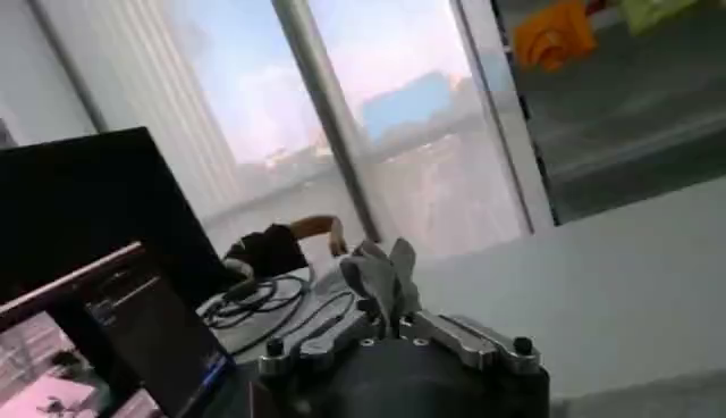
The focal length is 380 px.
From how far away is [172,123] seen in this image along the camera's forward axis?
202.7 centimetres

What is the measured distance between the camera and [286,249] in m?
1.755

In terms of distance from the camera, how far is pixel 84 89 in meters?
2.067

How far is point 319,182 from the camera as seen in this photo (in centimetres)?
193.9

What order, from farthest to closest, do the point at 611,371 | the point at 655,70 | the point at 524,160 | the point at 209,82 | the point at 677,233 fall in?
the point at 209,82, the point at 524,160, the point at 655,70, the point at 677,233, the point at 611,371

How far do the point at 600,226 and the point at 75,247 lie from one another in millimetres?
731

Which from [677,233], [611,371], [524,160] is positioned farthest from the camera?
[524,160]

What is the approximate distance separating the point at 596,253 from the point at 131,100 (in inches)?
91.43

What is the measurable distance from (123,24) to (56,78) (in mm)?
482

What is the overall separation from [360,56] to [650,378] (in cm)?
168.0

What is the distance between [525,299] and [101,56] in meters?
2.433

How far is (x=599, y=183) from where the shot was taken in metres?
1.409

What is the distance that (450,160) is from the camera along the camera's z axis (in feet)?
5.764

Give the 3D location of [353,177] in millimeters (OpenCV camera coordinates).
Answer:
(-54, -179, 1874)

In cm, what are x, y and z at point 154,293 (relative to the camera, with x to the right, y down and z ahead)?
(-28.2, 10.7, 50.0)

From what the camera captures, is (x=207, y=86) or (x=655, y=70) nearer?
(x=655, y=70)

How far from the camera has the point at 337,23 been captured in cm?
169.3

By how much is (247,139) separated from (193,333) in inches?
62.50

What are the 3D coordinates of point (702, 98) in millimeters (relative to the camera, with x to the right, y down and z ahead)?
(1058, -360, 1163)

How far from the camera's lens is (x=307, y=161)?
1.921 metres

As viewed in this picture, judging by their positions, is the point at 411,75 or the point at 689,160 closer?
the point at 689,160

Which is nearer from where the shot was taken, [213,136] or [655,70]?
[655,70]

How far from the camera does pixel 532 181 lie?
1606 millimetres
